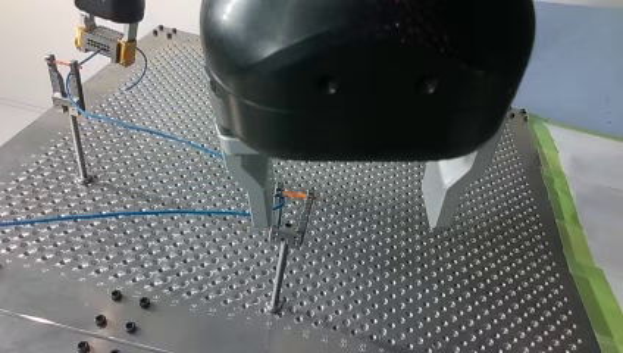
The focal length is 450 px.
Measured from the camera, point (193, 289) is 48.4 cm away.
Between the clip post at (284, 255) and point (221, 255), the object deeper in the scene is point (221, 255).
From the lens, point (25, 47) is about 163.7 cm away.
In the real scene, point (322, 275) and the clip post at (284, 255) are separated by 11.2 cm, point to point.
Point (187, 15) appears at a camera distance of 111.1 cm.
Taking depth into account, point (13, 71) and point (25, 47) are 13.8 cm apart.
